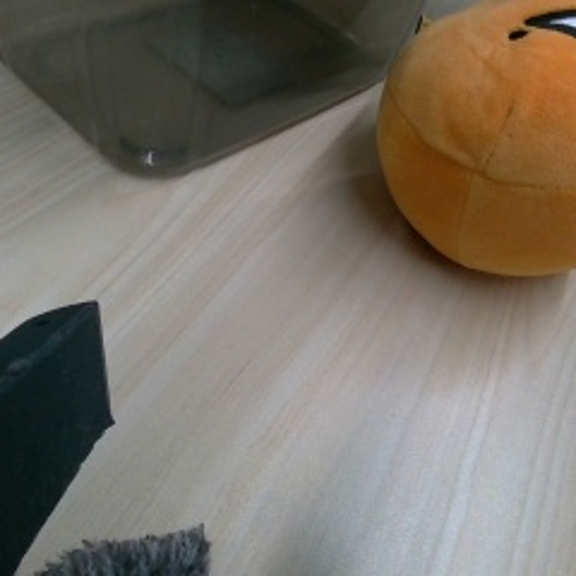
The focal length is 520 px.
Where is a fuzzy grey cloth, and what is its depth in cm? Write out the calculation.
Pixel: (171, 555)
Edges: (70, 550), (207, 550)
Size in the image = 207 - 70 = 137 px
Physical size ≈ 3.6 cm
Distance = focal length · physical size / size in the image = 520 · 3.6 / 137 = 13.7 cm
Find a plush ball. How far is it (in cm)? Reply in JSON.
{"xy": [553, 118], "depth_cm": 15.7}
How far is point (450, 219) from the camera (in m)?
0.188
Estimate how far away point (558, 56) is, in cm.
15.8
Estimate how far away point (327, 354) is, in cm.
18.9
